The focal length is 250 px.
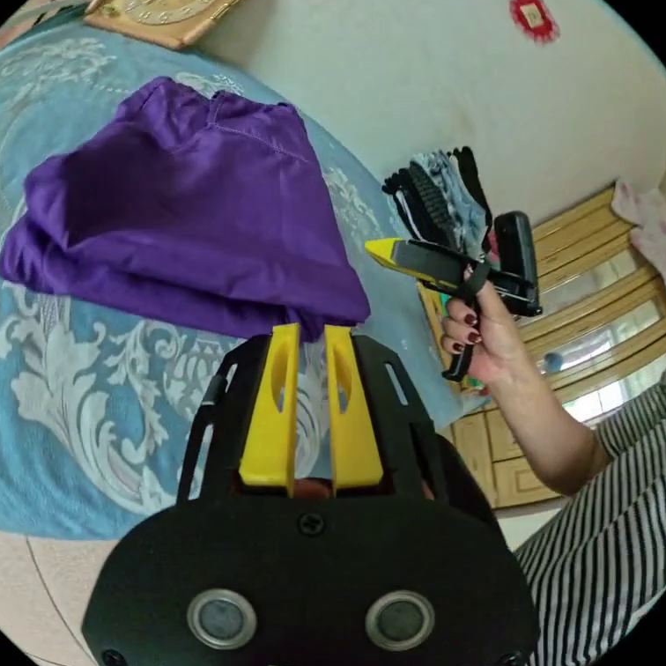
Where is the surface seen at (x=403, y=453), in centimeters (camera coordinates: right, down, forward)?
(2.2, 3.6, 6.8)

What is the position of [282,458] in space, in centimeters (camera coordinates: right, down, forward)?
(-1.4, 3.6, 6.5)

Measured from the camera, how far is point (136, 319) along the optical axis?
0.15 meters

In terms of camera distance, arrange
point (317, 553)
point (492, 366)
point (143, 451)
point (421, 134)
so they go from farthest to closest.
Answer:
point (421, 134) > point (492, 366) > point (143, 451) > point (317, 553)

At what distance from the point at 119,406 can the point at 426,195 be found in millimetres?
1066

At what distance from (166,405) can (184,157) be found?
27.0cm

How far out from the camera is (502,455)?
1.43 meters

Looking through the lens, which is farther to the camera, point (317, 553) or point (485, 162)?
point (485, 162)

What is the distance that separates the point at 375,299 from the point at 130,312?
40.6cm

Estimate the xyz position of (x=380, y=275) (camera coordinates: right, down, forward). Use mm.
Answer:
(107, -129, 547)

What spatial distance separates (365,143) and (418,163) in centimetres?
24.2

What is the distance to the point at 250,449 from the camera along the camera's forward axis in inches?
2.61

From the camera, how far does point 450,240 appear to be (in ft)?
2.81

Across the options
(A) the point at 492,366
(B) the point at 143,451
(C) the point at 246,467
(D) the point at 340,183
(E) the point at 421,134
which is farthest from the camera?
(E) the point at 421,134

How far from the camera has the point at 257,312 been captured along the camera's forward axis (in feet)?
0.70

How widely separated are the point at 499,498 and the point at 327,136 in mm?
2362

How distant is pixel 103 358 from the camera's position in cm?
12.0

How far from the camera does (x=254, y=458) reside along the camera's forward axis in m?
0.06

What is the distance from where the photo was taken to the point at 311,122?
68.9 cm

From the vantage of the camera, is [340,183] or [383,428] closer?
[383,428]

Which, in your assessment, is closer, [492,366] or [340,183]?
[492,366]

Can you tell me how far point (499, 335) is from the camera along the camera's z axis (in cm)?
21.0

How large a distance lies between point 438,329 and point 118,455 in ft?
2.43
